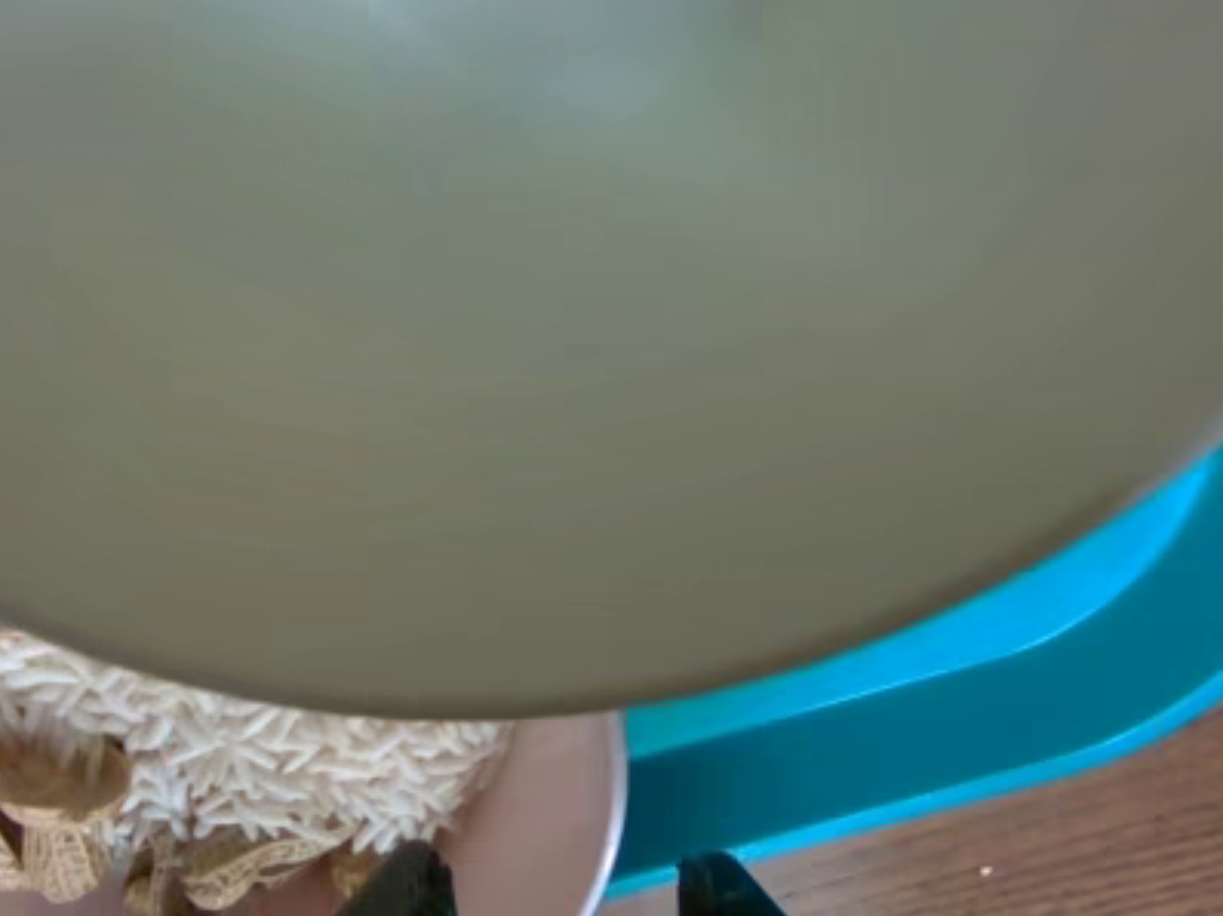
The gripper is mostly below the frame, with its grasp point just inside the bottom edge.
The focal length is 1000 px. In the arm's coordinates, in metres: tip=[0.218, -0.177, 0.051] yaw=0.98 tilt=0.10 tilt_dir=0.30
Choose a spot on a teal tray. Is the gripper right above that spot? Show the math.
Teal tray: pixel (1027, 687)
Spot straight below the gripper: (547, 767)
Error right in the picture ≈ 0.079 m
Error up in the picture ≈ -0.022 m (as if seen from straight overhead; perspective puts the point's pixel above the landing spot)
Picture right, in the arm's axes = (cos(yaw), sin(yaw)) = (cos(0.98), sin(0.98)) = (0.557, 0.830)
Picture up, in the arm's axes = (-sin(yaw), cos(yaw)) = (-0.830, 0.557)
Move = error right * picture right + error up * picture up = 0.079 * (0.557, 0.830) + (-0.022) * (-0.830, 0.557) = (0.062, 0.053) m
Goal = tip + move = (0.218, -0.177) + (0.062, 0.053) = (0.280, -0.124) m
Length of the move = sqrt(0.062^2 + 0.053^2) = 0.082 m
Lined up (within 0.02 m)? 0.082 >= 0.02, so no
